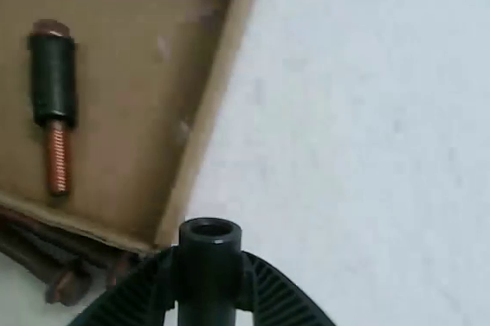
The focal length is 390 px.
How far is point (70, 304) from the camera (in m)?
0.165
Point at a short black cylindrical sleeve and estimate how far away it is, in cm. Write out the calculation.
Position in the image: (209, 298)
Opposite edges: (173, 278), (242, 286)
Apparent span = sqrt((242 - 173)**2 + (286 - 278)**2) = 69 px
Real span ~ 2.2 cm
Depth = focal length * real span / apparent span = 390 * 2.2 / 69 = 12.4 cm
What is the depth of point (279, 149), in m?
0.187
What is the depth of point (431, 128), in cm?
19.1
